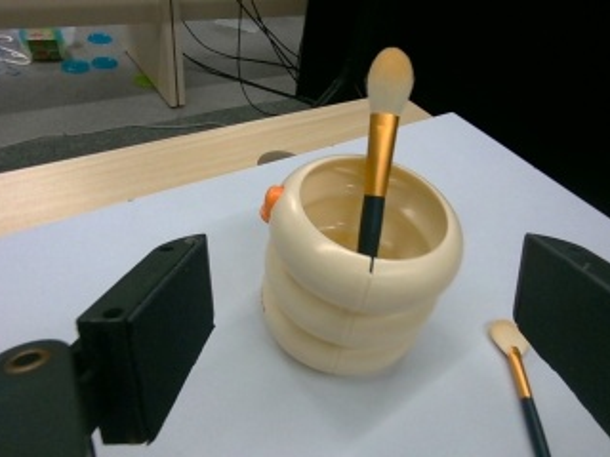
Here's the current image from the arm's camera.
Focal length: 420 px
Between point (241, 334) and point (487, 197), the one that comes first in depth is point (241, 334).
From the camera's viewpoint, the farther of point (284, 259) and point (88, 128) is point (88, 128).
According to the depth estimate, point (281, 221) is 20.3 cm from the camera.
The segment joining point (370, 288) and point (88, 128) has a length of 165.4 cm.
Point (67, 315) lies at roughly 25.7 cm from the camera.
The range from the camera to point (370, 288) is 18.5 cm.
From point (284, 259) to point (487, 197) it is 27.9 cm.
